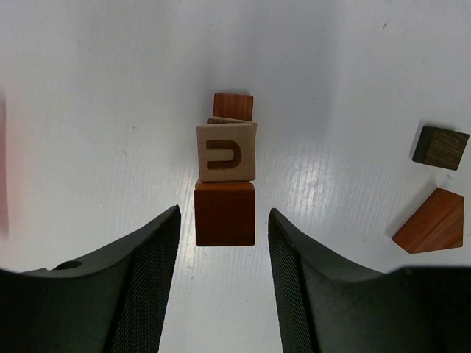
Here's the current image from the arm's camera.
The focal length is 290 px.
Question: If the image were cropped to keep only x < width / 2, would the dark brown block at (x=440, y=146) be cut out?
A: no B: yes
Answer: B

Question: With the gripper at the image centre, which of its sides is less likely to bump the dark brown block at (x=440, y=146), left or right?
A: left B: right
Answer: A

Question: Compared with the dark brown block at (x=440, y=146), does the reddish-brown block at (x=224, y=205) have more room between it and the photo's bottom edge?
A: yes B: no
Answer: B

